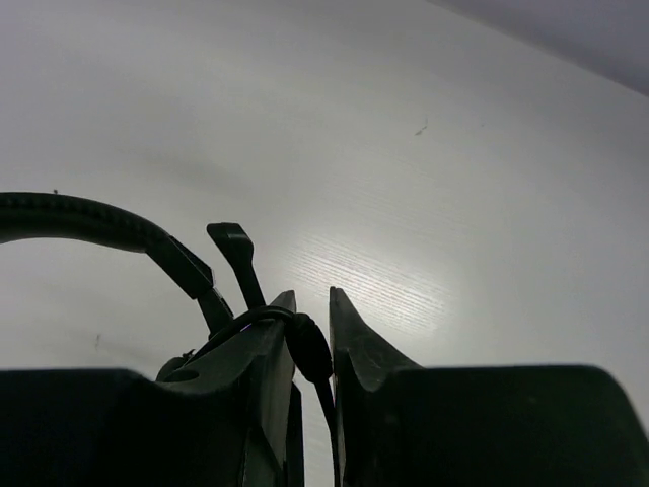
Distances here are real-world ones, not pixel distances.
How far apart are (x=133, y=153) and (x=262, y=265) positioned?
167mm

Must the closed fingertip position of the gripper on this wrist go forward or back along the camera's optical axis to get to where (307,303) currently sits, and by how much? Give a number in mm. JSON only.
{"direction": "forward", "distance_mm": 230}

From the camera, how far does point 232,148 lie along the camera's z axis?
1.333ft

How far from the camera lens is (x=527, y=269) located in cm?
42.8

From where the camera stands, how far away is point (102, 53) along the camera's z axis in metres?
0.409

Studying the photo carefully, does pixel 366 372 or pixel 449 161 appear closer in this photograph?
pixel 366 372

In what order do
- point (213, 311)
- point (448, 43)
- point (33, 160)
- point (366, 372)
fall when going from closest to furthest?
point (366, 372) < point (213, 311) < point (33, 160) < point (448, 43)

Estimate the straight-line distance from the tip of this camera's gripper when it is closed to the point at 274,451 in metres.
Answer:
0.069

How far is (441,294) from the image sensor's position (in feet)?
1.325

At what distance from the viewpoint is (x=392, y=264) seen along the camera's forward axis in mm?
403

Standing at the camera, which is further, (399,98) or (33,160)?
(399,98)

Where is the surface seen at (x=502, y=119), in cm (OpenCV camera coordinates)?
(21.0, -15.2, 47.6)

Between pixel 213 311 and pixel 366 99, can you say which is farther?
pixel 366 99

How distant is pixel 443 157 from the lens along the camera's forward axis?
1.467 ft

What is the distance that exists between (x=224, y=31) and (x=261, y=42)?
0.135 ft

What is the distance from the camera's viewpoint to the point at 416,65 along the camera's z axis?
0.475m

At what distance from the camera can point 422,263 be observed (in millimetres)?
409

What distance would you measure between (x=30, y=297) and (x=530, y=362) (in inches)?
18.47

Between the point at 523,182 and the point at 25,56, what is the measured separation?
21.31 inches

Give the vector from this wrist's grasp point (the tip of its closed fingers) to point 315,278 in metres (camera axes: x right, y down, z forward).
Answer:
(-0.005, 0.011, 0.237)

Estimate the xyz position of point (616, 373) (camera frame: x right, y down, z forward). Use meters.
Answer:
(0.302, 0.133, 0.413)

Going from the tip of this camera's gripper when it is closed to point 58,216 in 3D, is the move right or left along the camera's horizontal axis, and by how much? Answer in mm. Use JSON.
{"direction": "left", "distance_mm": 83}

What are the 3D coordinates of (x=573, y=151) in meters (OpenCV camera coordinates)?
(0.300, -0.115, 0.482)

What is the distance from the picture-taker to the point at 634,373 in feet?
1.368

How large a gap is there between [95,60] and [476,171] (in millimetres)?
421

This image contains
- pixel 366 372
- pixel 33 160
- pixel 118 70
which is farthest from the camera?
pixel 118 70

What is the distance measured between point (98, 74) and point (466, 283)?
432 millimetres
